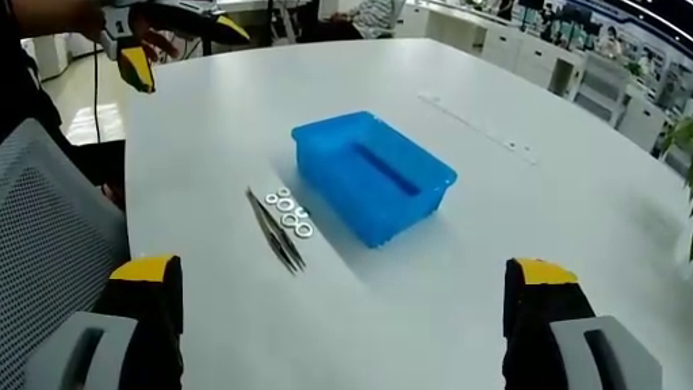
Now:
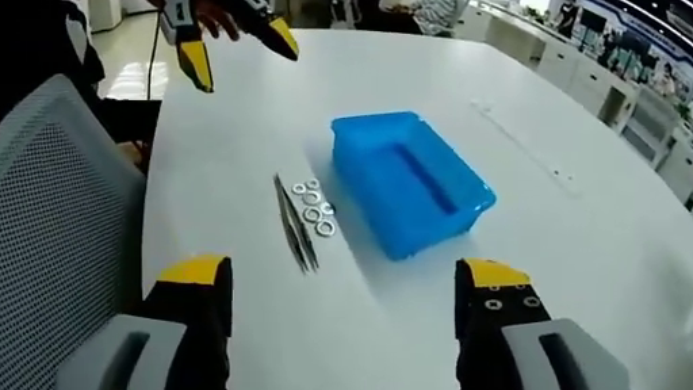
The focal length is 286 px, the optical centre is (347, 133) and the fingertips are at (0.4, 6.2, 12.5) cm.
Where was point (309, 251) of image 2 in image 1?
[293, 253]
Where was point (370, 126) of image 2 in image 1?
[328, 130]
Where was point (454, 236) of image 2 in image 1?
[424, 217]
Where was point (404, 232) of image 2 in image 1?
[376, 221]
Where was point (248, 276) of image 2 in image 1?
[240, 286]
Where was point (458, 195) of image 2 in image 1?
[421, 179]
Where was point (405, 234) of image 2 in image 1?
[378, 223]
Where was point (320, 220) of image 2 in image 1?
[297, 223]
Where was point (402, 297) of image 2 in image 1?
[383, 280]
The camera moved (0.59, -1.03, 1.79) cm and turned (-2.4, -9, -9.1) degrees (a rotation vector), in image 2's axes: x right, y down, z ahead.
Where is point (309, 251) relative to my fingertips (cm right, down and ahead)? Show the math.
In image 1: (293, 253)
Lens distortion: small
With the camera's turn undone = (293, 253) rotated by (2.4, 9, 9.1) degrees = (322, 231)
Parallax in y = 231 - 251 = -20 px
Pixels from centre = 231 - 133 = 98 px
Depth = (focal length * move down - pixels from centre * move ahead) / parallax = (286 * (-1.03) - 98 * 1.79) / (-20) = (-294.58 - 175.42) / (-20) = -470 / (-20) = 23.5 cm
Right of the camera ≈ -3.4 cm
Down from the camera ≈ 10.4 cm
From the fingertips = (right, down, depth) - fingertips = (-3.4, 10.4, 23.5) - (0.4, 6.2, 12.5) = (-3.8, 4.2, 11.0) cm
Between the fingers? no
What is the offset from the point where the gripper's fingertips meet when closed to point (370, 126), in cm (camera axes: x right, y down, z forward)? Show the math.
In image 1: (328, 130)
Lens distortion: small
With the camera's turn undone = (328, 130) rotated by (2.4, 9, 9.1) degrees = (375, 119)
Parallax in y = 119 - 126 = -7 px, too small to triangulate
Depth by eye ≈ 35.3 cm
Right of the camera = (x - centre x) * depth / focal length = (370 - 347) * 35.3 / 286 = 2.8 cm
Down from the camera = (y - centre y) * depth / focal length = (126 - 133) * 35.3 / 286 = -0.9 cm
From the fingertips = (right, down, depth) - fingertips = (2.8, -0.9, 35.3) - (0.4, 6.2, 12.5) = (2.4, -7.1, 22.8) cm
Between the fingers? no
